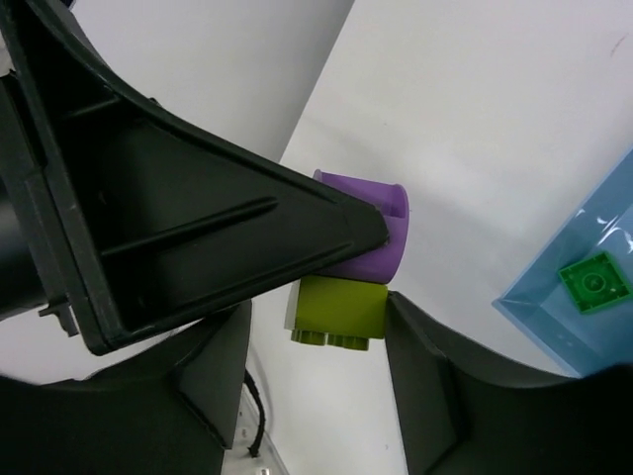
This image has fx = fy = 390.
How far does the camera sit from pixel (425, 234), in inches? 14.8 in
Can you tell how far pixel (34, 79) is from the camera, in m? 0.094 m
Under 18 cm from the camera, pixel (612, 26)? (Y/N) N
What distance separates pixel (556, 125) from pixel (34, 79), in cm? 33.6 cm
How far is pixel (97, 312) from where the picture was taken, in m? 0.093 m
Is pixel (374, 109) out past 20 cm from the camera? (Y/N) Y
